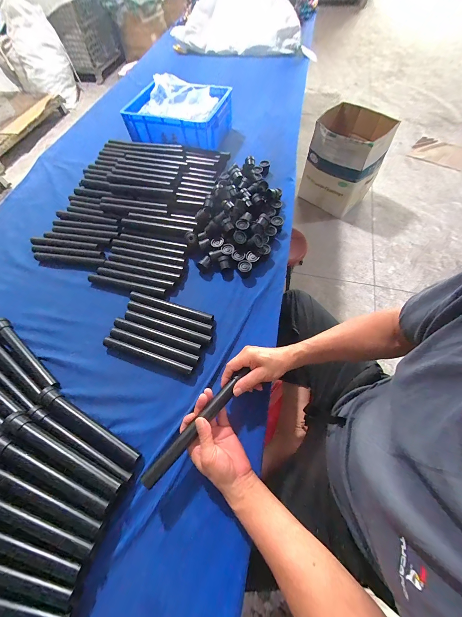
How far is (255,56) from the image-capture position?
3.781ft

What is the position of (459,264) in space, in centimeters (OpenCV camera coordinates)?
(131.1, -25.3, 130.9)

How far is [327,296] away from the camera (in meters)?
1.278

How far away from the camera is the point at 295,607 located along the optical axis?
0.910ft

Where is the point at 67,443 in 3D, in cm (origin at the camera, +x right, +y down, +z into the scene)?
(-29.5, 24.3, 41.2)

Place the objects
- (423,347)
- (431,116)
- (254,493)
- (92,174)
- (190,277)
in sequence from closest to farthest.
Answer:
1. (423,347)
2. (254,493)
3. (190,277)
4. (92,174)
5. (431,116)

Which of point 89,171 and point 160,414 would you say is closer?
point 160,414

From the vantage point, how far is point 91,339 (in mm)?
538

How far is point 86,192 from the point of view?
0.727m

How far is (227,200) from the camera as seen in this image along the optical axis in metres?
0.630

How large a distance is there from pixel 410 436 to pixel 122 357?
0.516 m

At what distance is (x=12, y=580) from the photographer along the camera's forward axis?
1.066 ft

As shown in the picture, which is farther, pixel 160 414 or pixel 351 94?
pixel 351 94

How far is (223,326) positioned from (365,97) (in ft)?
8.615

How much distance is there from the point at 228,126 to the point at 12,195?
815 millimetres

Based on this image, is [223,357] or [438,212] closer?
[223,357]

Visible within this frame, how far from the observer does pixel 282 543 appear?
1.024 ft

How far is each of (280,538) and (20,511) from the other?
1.322ft

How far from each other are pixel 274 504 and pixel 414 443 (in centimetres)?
23.2

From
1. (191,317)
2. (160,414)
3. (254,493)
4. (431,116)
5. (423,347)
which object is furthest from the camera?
(431,116)

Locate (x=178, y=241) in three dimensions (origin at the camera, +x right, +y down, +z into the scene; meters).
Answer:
(-0.144, -0.182, 0.624)

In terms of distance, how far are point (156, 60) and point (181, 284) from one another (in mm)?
1432

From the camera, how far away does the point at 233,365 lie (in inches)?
16.79
